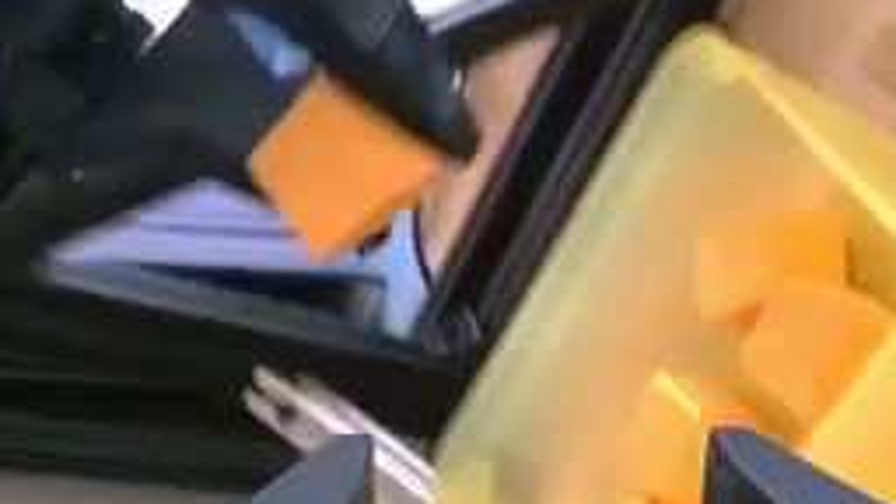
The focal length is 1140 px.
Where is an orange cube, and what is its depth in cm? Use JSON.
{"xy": [764, 246], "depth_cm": 32.5}
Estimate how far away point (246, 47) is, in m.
0.248
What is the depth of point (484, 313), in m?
0.509
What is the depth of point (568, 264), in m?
0.363
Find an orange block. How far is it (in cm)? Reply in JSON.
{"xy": [337, 162], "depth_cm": 24.6}
